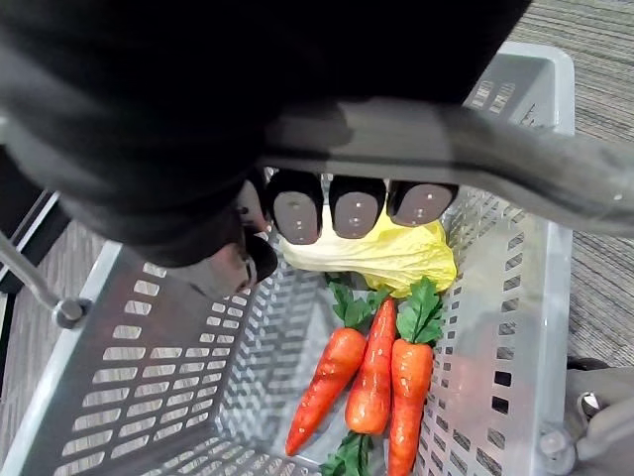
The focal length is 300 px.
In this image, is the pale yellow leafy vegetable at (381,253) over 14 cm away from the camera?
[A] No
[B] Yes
[B]
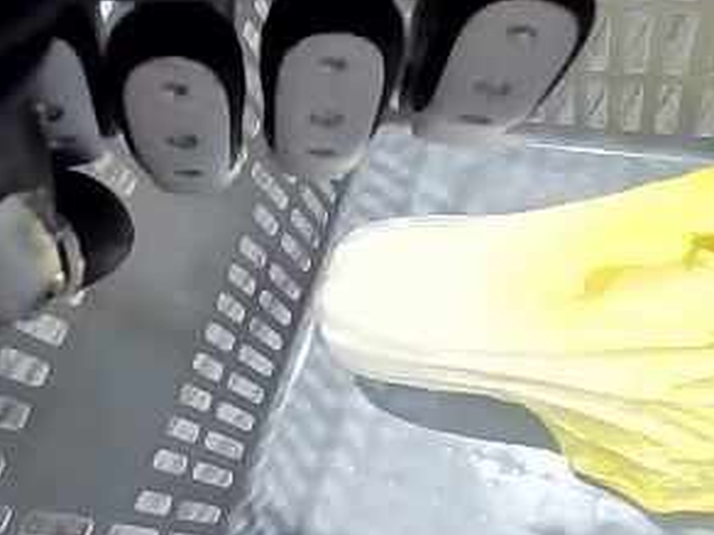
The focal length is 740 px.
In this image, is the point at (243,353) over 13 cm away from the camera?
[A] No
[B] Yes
[B]
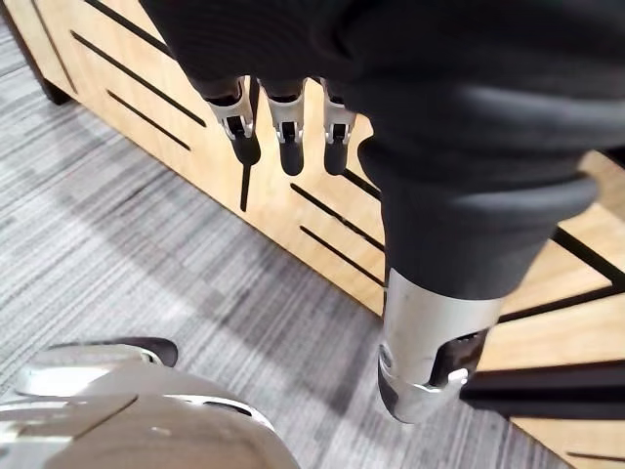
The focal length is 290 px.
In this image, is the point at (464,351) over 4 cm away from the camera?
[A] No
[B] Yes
[B]
